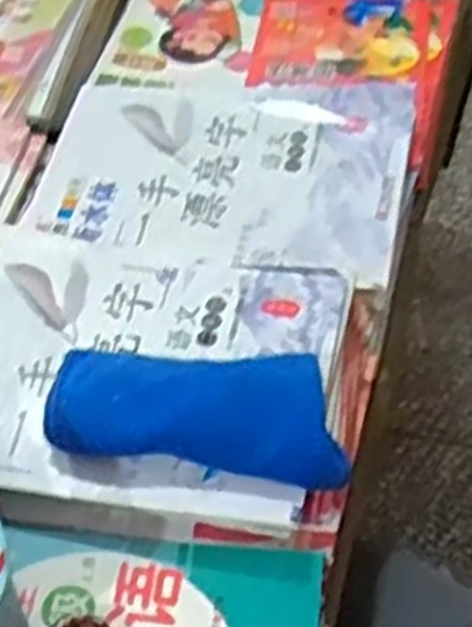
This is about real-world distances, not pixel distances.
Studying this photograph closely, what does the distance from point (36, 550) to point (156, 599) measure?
0.240ft

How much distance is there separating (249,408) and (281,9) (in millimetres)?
462

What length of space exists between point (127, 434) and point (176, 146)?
301mm

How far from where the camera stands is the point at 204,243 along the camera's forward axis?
2.335 ft

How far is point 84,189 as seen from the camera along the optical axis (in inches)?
29.29

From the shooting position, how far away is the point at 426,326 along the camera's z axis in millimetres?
1407

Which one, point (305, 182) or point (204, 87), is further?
point (204, 87)

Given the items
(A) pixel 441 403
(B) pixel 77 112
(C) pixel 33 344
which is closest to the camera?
(C) pixel 33 344

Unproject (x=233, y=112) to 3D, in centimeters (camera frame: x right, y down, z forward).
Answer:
(-0.3, -14.6, 78.2)

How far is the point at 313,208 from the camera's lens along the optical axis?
0.727m

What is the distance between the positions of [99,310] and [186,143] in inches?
7.70

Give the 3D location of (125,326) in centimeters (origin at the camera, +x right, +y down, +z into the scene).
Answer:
(-6.7, 0.8, 62.1)

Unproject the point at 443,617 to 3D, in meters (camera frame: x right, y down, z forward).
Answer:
(0.127, 0.186, 0.616)

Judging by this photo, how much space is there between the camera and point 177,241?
712mm

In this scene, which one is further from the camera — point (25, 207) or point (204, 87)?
point (204, 87)

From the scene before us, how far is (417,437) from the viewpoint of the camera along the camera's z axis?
4.209ft

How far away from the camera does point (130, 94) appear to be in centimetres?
82.4

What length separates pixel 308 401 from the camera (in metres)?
0.540

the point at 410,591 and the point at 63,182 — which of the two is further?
the point at 63,182

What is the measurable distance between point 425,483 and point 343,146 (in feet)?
1.997

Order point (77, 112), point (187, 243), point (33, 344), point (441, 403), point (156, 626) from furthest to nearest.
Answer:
point (441, 403) → point (77, 112) → point (187, 243) → point (33, 344) → point (156, 626)

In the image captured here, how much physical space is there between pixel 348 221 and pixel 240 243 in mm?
75

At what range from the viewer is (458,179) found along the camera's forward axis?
158.1 cm
